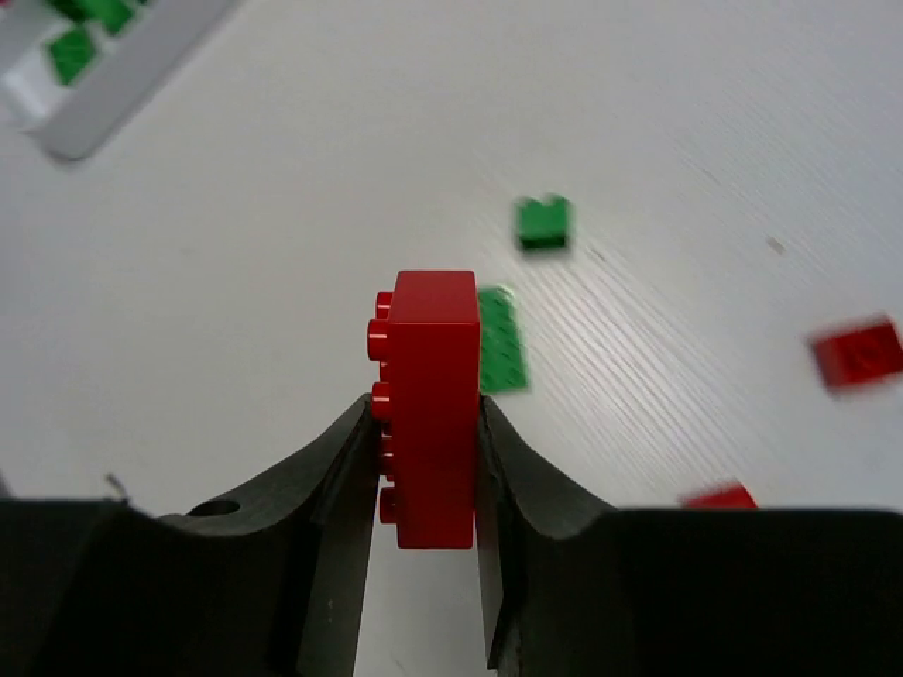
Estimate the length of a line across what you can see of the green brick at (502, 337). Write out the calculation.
True size ≈ 6.1 cm
Endpoints: (502, 288), (503, 391)
Size in pixels = √((503 - 502)² + (391 - 288)²) = 103 px
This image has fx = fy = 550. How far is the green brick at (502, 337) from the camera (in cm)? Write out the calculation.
Depth = focal length × true size / size in pixels = 550 × 6.1 / 103 = 32.6 cm
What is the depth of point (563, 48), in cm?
35.2
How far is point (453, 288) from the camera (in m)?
0.13
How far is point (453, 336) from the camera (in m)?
0.11
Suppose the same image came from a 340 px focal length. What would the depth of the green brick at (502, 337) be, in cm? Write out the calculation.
Depth = focal length × true size / size in pixels = 340 × 6.1 / 103 = 20.1 cm
